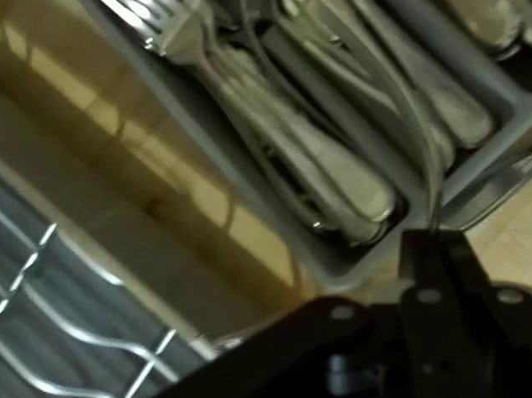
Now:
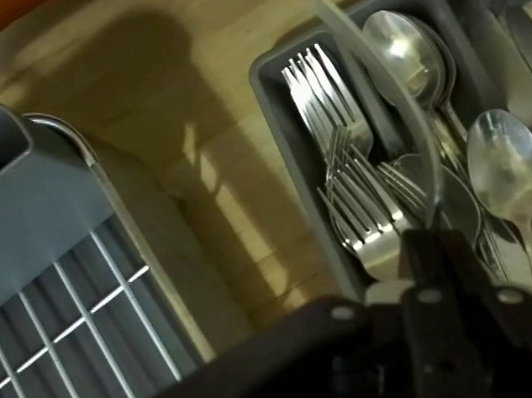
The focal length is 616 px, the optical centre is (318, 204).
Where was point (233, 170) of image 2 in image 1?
[39, 29]
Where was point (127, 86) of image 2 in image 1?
out of view
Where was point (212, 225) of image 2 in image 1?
[33, 91]
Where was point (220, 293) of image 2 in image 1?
[14, 117]
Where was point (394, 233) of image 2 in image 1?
[182, 10]
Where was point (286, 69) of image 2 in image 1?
out of view
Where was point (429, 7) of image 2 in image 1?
out of view
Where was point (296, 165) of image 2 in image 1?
out of view
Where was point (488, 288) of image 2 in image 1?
on the gripper
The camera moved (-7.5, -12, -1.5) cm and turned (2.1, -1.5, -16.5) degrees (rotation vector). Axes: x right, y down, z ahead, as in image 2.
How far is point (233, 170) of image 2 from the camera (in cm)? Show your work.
Match in image 1: (39, 29)
Lens distortion: small
With the camera's turn undone = (39, 29) rotated by (-2.1, 1.5, 16.5) degrees = (117, -13)
Shift in y = -13 − 170 = -183 px
Pixels from centre = -13 − 204 = -217 px
Depth = (focal length × move down − pixels from centre × move ahead) / shift = (616 × (-12) − (-217) × (-1.5)) / (-183) = (-7392 − 325.5) / (-183) = -7717.5 / (-183) = 42.2 cm
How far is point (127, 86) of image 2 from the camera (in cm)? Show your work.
Match in image 1: out of view, so can't triangulate
Depth by eye ≈ 45.8 cm
